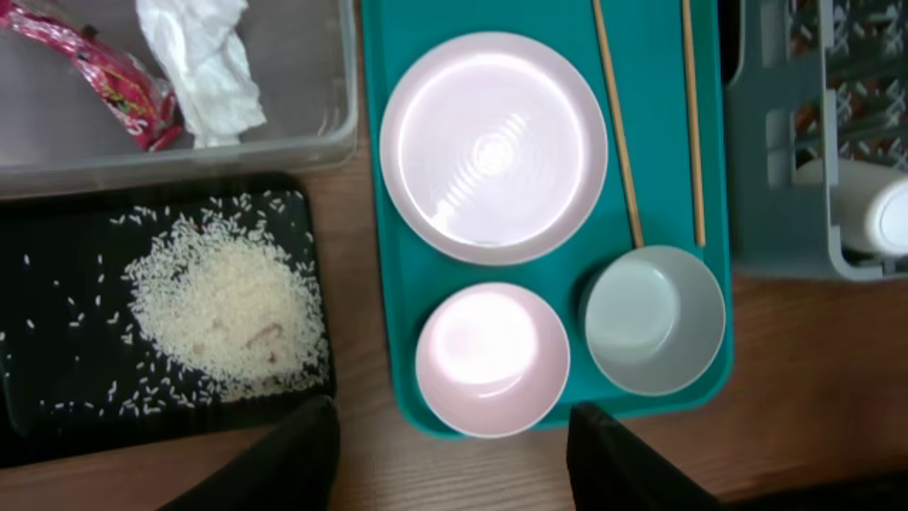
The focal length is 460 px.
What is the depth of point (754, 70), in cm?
37.3
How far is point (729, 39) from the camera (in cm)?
39.1
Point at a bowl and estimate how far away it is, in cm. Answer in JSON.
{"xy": [493, 349], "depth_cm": 39.6}
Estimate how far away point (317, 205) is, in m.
0.38
